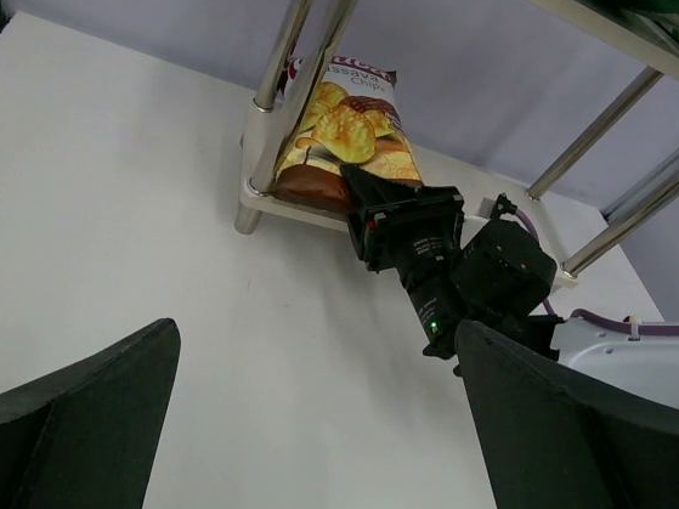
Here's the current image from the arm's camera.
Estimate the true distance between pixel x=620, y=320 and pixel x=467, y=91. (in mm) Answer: About 460 millimeters.
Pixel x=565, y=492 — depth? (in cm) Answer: About 8.5 centimeters.
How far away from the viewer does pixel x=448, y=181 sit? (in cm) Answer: About 69.5 centimeters.
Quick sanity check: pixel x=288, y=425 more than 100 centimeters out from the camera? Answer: No.
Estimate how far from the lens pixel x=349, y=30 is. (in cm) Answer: About 71.6 centimeters.
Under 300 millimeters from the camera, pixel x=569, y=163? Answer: No.
